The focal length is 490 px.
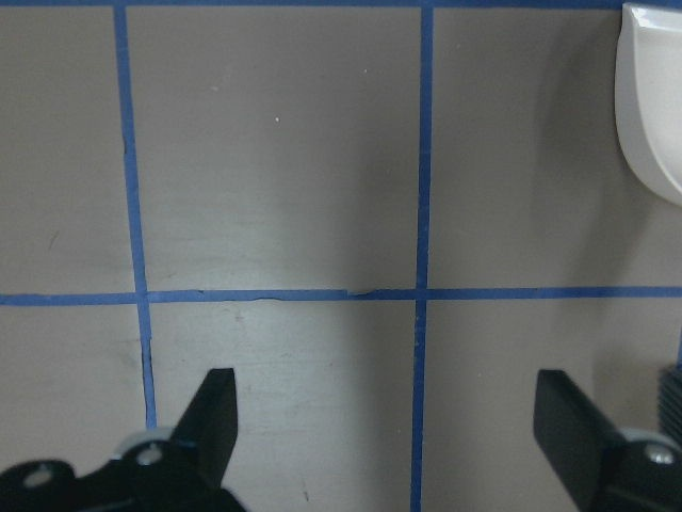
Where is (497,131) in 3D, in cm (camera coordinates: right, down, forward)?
(12.6, -10.3, 41.0)

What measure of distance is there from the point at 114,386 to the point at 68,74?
0.26 m

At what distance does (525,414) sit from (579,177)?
8.35 inches

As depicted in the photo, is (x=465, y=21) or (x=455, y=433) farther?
(x=455, y=433)

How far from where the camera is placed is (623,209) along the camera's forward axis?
0.42 m

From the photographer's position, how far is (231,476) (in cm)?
44.1

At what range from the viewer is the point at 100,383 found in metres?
0.43

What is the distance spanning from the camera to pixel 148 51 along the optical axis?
393mm

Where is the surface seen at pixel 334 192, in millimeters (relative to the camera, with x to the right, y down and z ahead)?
(-10, -52, 411)

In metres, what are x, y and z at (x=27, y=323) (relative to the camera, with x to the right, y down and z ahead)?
(-0.271, 0.059, 0.418)

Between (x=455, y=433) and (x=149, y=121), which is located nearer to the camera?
(x=149, y=121)

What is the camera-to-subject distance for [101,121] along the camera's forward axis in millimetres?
399

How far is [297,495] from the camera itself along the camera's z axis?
444mm

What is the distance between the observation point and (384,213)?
0.41 meters

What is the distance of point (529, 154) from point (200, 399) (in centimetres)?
36.9

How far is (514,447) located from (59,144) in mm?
468

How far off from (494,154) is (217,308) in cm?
26.8

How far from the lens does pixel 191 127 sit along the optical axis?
15.82 inches

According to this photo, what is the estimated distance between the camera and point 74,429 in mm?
431

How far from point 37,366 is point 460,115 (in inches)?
16.45
